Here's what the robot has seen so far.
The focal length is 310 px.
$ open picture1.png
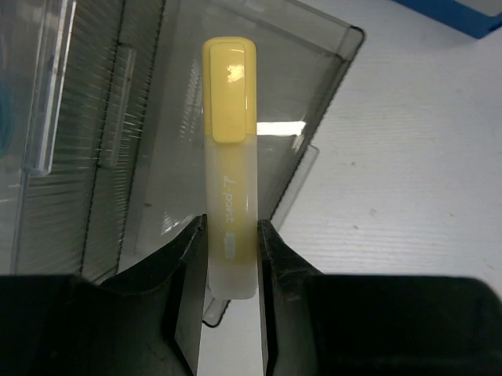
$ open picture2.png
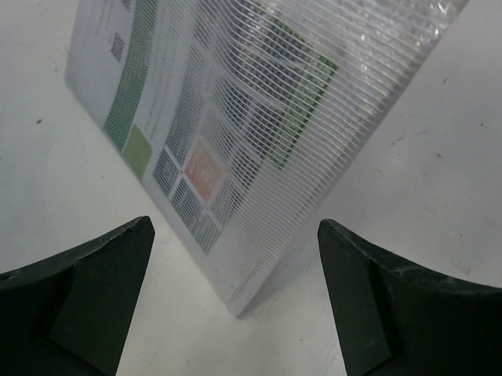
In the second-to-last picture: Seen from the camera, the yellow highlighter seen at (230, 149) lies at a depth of 13.9 cm.
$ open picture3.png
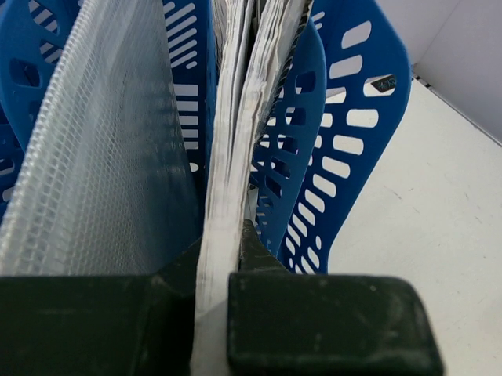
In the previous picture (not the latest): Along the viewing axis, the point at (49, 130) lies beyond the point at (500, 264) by 10.2 cm.
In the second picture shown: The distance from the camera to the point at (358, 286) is 9.7 cm.
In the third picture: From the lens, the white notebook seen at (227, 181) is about 8.4 cm away.
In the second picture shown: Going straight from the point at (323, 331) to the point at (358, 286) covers 15.2 cm.
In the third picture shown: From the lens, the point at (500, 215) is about 48.4 cm away.
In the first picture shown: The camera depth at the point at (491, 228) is 25.9 cm.
